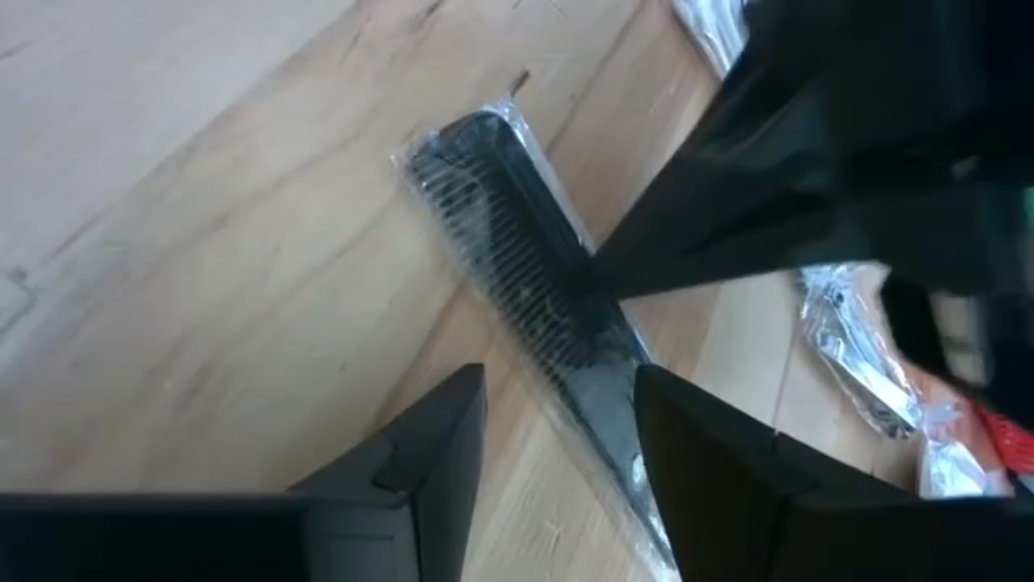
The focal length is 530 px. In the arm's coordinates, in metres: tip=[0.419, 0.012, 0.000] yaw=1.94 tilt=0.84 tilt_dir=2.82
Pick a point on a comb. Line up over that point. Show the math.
Comb: pixel (517, 283)
Spot straight below the gripper: (528, 392)
Offset right in the image ≈ -0.004 m
Offset up in the image ≈ 0.025 m
Image right, in the arm's axes = (cos(yaw), sin(yaw)) = (cos(1.94), sin(1.94)) = (-0.361, 0.933)
Image up, in the arm's axes = (-sin(yaw), cos(yaw)) = (-0.933, -0.361)
Move = offset right × image right + offset up × image up = -0.004 × (-0.361, 0.933) + 0.025 × (-0.933, -0.361) = (-0.022, -0.013) m
Goal = tip + move = (0.419, 0.012) + (-0.022, -0.013) = (0.397, -0.001) m
Length of the move = √((-0.022)² + (-0.013)²) = 0.026 m
Lined up to begin with (within 0.02 m)? 0.026 ≥ 0.02, so no
